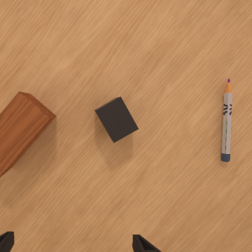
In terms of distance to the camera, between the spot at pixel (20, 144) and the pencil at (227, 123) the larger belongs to the pencil at (227, 123).
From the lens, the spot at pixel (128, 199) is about 33 cm away.
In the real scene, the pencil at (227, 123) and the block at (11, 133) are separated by 27 cm, point to point.
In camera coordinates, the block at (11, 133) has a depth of 24 cm.
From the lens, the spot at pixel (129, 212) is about 33 cm away.
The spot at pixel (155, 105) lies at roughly 32 cm from the camera.
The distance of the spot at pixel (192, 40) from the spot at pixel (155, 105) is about 9 cm.
